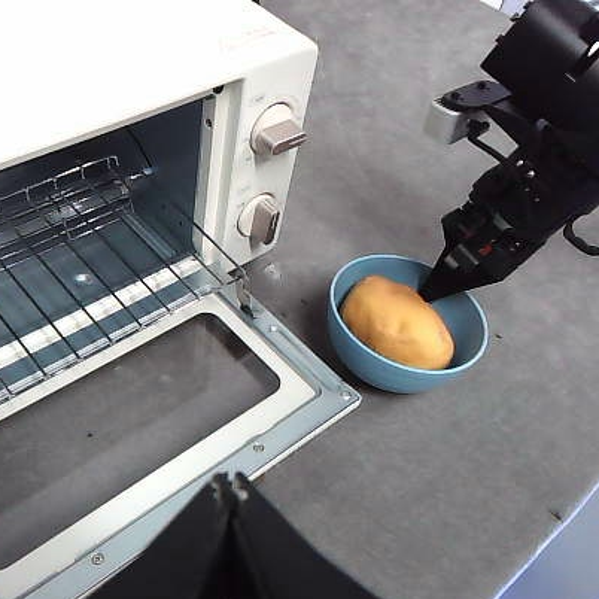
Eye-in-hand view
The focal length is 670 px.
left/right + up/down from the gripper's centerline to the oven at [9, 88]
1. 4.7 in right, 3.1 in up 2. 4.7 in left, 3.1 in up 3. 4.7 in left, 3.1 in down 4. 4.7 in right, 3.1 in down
2. 4.7 in left, 3.1 in up
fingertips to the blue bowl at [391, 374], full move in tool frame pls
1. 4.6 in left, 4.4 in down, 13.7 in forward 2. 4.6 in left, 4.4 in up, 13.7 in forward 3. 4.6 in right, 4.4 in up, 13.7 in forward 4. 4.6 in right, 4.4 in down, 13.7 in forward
4. 4.6 in right, 4.4 in down, 13.7 in forward
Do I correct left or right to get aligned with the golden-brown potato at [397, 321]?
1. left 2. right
2. right
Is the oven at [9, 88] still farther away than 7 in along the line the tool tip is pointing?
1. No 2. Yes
2. Yes
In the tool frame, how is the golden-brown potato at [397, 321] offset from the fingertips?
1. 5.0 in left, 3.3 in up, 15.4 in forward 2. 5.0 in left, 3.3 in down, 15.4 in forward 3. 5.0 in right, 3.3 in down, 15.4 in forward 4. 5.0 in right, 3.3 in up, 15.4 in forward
3. 5.0 in right, 3.3 in down, 15.4 in forward
